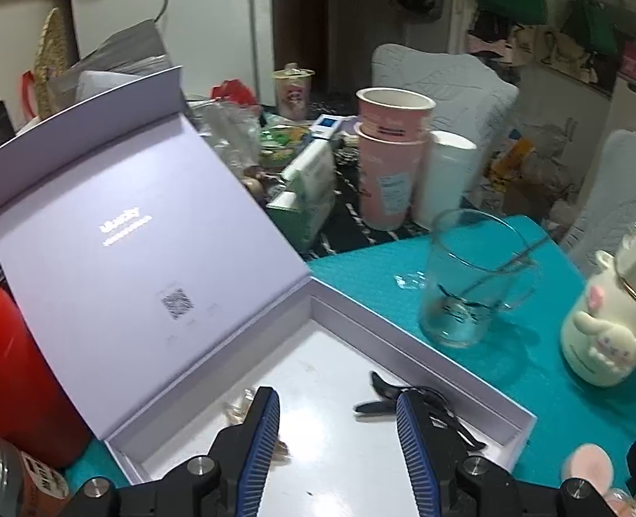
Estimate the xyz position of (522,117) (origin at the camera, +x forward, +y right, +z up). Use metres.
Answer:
(1.854, 1.249, 0.927)

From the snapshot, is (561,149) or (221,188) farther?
(561,149)

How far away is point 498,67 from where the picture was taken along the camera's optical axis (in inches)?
64.72

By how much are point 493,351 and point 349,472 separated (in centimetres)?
18.6

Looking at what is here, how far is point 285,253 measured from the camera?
312 mm

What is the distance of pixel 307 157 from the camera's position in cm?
40.1

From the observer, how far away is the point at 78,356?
0.691 feet

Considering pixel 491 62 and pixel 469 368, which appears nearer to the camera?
pixel 469 368

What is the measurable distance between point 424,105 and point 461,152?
72 millimetres

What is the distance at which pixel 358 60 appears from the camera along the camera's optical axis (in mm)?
2893

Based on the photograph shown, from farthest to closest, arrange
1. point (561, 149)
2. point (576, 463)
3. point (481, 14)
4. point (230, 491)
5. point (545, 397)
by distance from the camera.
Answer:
point (561, 149)
point (481, 14)
point (545, 397)
point (576, 463)
point (230, 491)

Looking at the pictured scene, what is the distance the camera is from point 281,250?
31.2 centimetres

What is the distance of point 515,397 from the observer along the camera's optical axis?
0.897ft

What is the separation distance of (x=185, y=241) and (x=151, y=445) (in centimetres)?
16.9

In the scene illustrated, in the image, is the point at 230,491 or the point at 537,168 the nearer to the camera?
the point at 230,491

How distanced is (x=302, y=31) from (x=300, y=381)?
152.67 inches

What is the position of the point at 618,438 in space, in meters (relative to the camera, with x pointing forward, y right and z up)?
(0.221, 0.295, -0.163)

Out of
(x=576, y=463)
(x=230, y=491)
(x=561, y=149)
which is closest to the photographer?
(x=230, y=491)

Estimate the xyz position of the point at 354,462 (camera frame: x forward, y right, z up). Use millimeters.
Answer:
(238, 27, -153)

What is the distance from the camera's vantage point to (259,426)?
9.3 cm

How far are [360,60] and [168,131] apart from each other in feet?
10.142

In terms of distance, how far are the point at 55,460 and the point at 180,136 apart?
32.3cm

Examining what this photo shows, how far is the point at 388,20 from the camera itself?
224.3 cm
